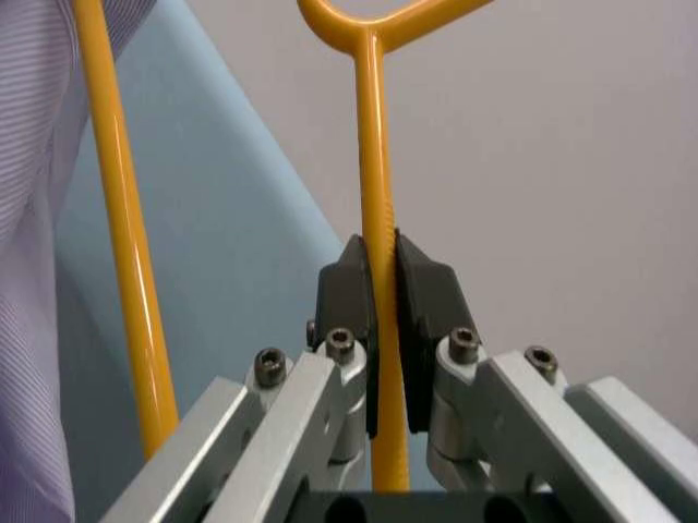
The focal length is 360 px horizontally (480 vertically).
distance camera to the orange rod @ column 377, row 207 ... 0.132 m
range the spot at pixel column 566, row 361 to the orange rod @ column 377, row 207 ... 0.598 m
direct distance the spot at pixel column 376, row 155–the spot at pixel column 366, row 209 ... 0.017 m
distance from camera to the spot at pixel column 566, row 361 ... 0.590 m
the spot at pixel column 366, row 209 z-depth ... 0.133 m
